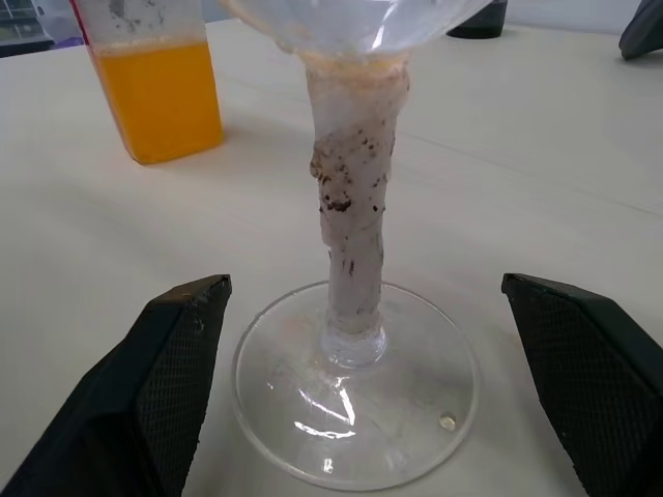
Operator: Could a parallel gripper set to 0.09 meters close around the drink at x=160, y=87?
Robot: Yes
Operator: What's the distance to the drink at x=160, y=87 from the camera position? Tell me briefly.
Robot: 0.227 meters from the camera.
